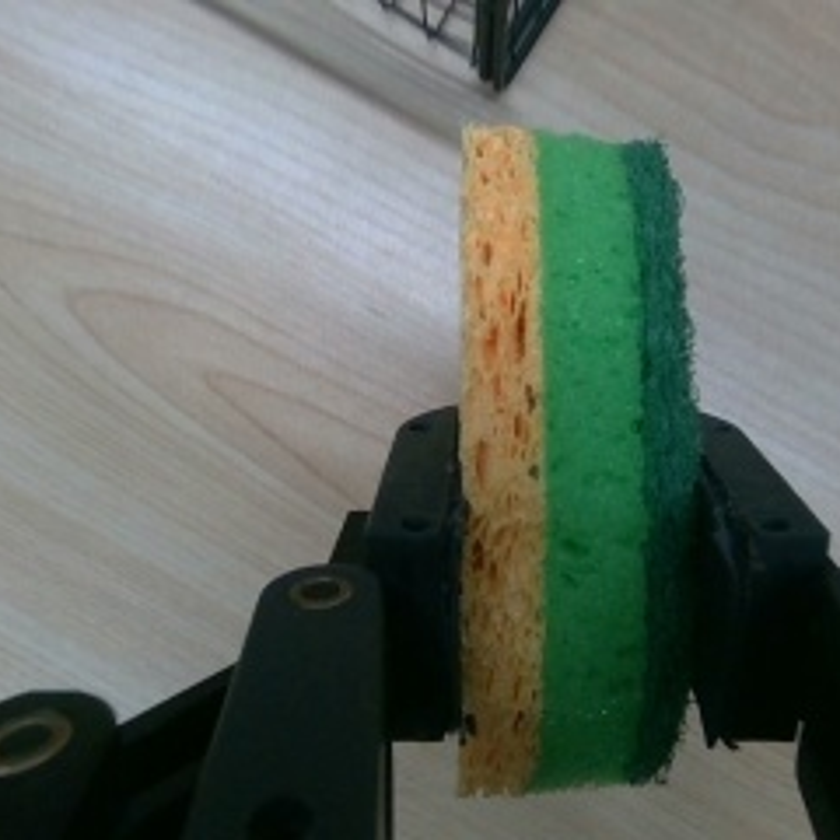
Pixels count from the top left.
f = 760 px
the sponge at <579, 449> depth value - 3.2 in
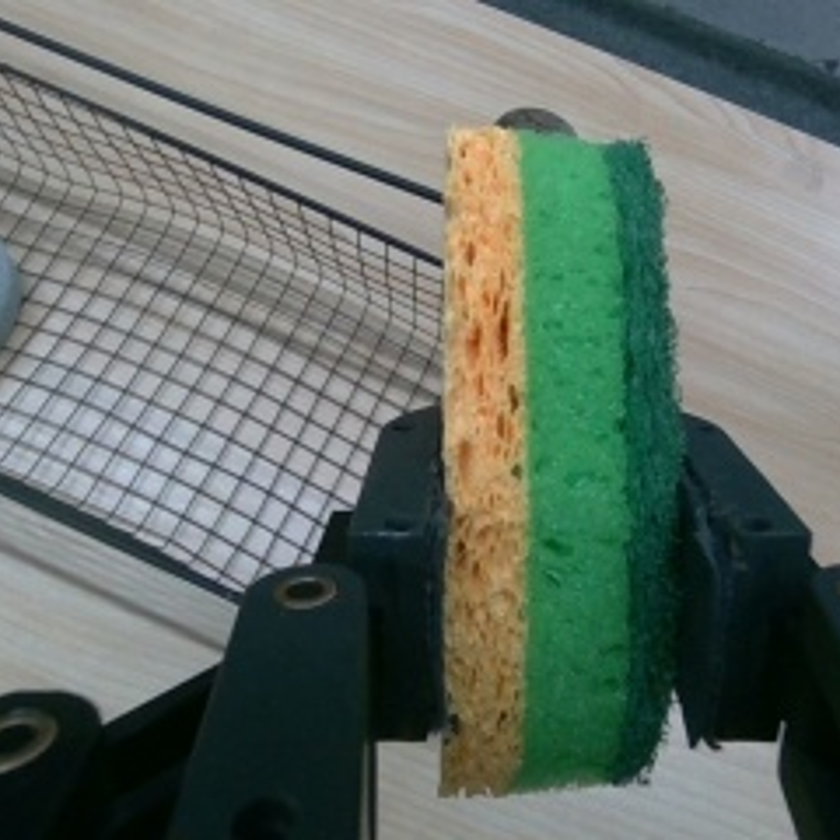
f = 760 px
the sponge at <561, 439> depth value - 3.2 in
